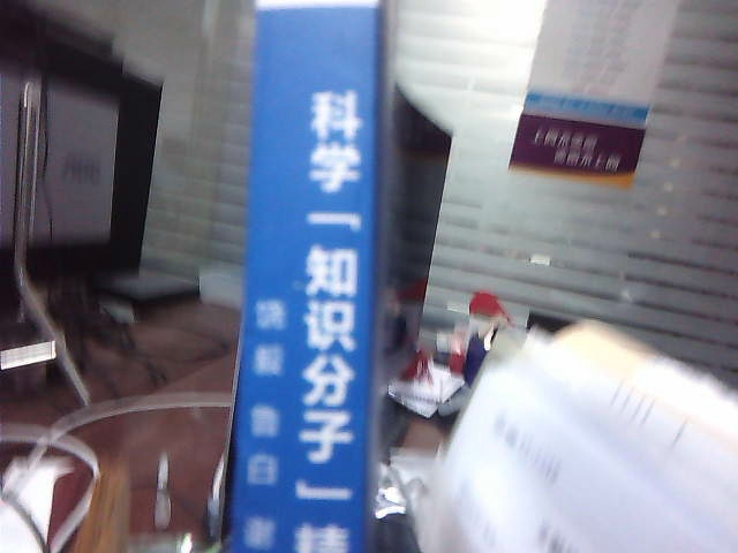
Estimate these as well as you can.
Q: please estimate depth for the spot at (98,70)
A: 89.5 cm.
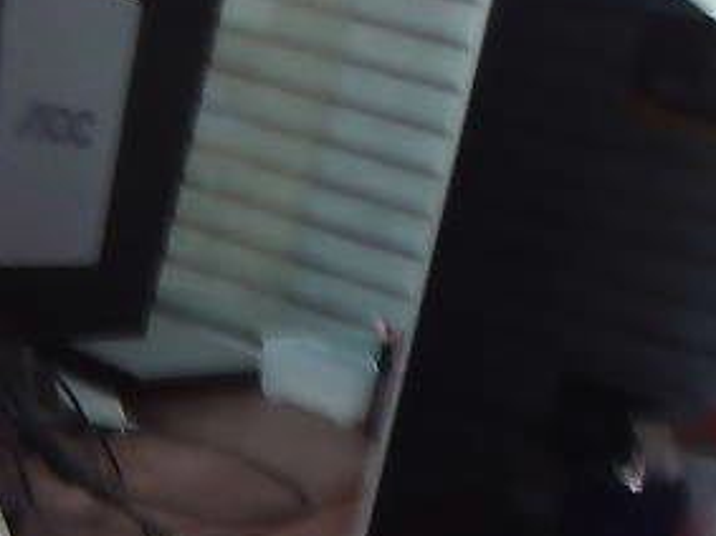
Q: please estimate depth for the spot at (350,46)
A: 167.7 cm.
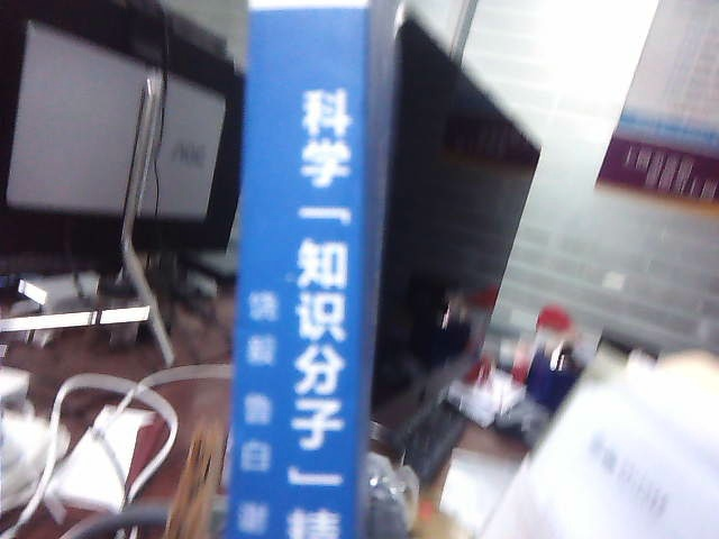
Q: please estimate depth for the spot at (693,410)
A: 22.6 cm.
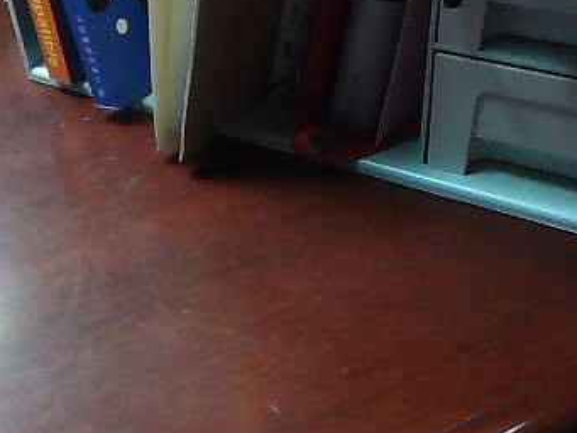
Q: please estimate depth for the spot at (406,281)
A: 31.1 cm.
